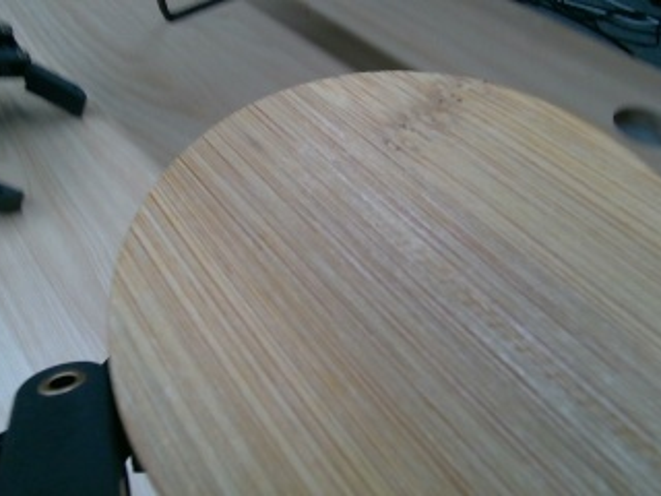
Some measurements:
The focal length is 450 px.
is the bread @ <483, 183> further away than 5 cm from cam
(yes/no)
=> No bread in view.
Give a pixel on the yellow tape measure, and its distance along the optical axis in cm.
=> No yellow tape measure in this image.
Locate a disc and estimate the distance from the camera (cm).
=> <438, 300>, 6.7 cm
